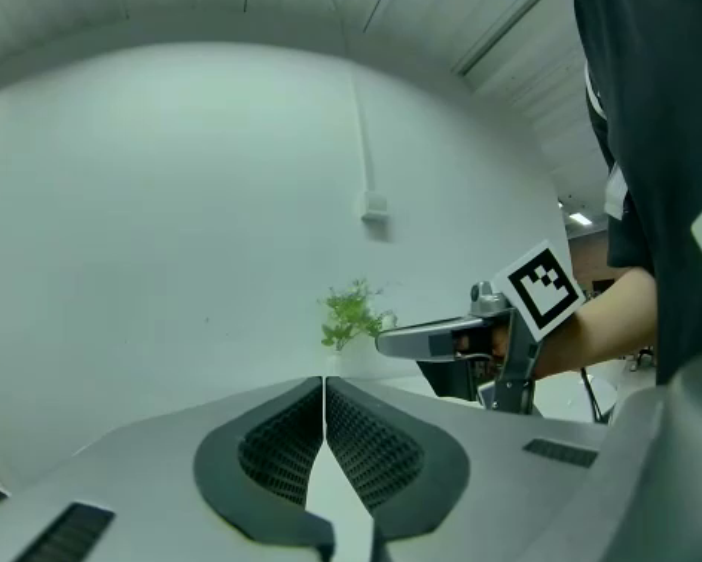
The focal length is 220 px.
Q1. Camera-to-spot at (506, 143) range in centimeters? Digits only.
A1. 142.5

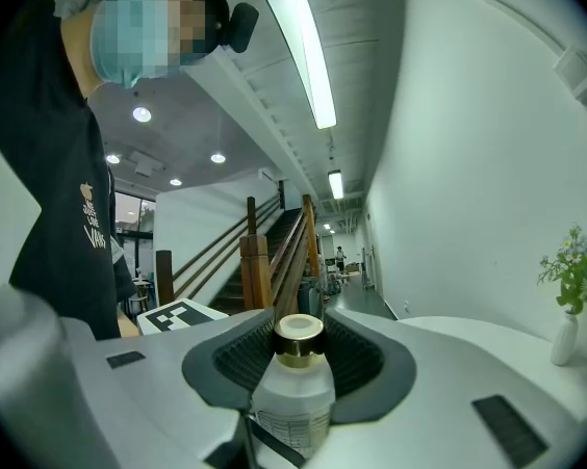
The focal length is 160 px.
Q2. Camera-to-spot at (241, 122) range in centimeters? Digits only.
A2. 136.2

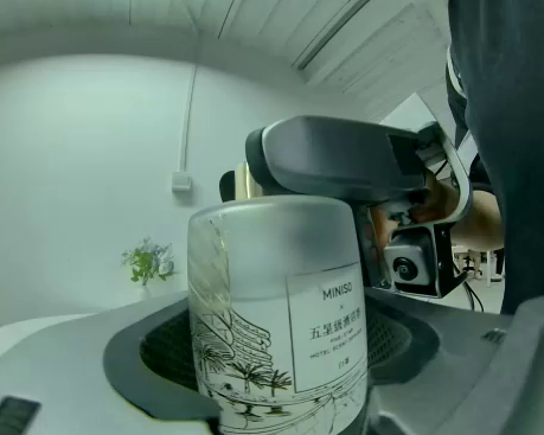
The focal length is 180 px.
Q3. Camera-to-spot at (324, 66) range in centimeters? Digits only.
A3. 141.9

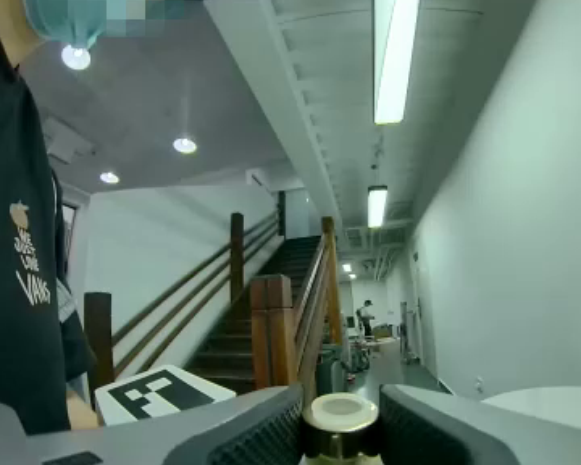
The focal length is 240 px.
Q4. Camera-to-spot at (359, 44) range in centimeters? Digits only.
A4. 140.6

